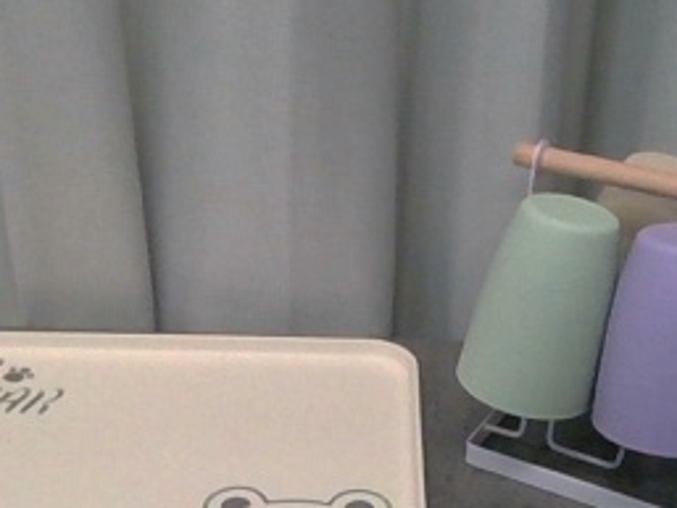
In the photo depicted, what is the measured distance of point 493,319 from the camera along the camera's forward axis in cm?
58.7

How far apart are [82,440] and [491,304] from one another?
0.269 metres

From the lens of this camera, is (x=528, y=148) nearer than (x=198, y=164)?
Yes

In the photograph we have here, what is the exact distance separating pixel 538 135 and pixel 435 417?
0.651ft

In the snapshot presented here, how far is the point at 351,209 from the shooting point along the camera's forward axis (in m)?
0.737

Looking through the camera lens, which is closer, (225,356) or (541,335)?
(541,335)

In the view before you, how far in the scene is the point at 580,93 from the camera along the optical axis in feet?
2.380

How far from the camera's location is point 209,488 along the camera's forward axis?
60.5 centimetres

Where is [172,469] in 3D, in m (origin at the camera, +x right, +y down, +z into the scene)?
(-0.100, 0.131, 0.625)

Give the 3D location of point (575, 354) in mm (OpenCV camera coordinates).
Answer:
(128, 55, 565)

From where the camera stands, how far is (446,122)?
0.729m

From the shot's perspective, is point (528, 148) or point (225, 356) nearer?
point (528, 148)

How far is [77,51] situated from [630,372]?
39.8cm

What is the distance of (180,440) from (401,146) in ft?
0.836

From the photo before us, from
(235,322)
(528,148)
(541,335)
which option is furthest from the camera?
(235,322)

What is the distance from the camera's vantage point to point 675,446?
53.5 centimetres

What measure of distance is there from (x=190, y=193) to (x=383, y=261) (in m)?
0.143

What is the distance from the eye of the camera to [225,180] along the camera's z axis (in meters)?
0.730

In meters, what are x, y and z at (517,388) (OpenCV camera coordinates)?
(0.099, 0.075, 0.578)

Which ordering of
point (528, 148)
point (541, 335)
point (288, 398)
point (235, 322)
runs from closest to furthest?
point (541, 335) < point (528, 148) < point (288, 398) < point (235, 322)

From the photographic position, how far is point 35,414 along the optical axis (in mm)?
680

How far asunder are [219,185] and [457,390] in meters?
0.215

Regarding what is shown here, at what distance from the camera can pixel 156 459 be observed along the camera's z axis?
2.079 ft
